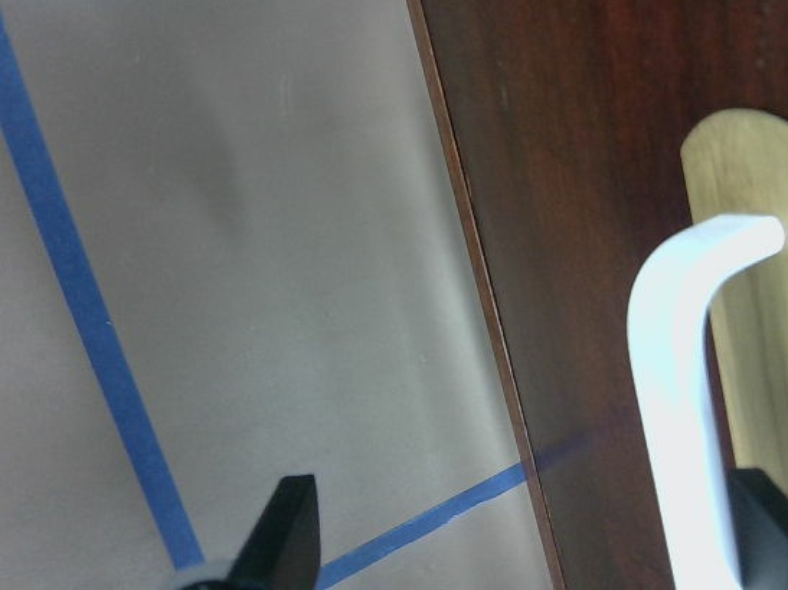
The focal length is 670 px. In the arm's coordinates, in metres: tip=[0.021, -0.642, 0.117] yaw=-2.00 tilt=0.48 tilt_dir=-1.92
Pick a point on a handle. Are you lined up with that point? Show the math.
Handle: pixel (683, 390)
Spot straight below the gripper: (360, 373)
Offset right in the image ≈ 0.014 m
Offset up in the image ≈ 0.032 m (as if seen from straight overhead; perspective puts the point's pixel below the landing spot)
Image right, in the arm's axes = (cos(yaw), sin(yaw)) = (cos(-2.00), sin(-2.00)) = (-0.416, -0.909)
Image up, in the arm's axes = (-sin(yaw), cos(yaw)) = (0.909, -0.416)
Move = offset right × image right + offset up × image up = 0.014 × (-0.416, -0.909) + 0.032 × (0.909, -0.416) = (0.023, -0.026) m
Target = tip + move = (0.021, -0.642) + (0.023, -0.026) = (0.044, -0.668) m
Length of the move = √(0.023² + (-0.026)²) = 0.035 m
Lined up (within 0.02 m)? 0.035 ≥ 0.02, so no
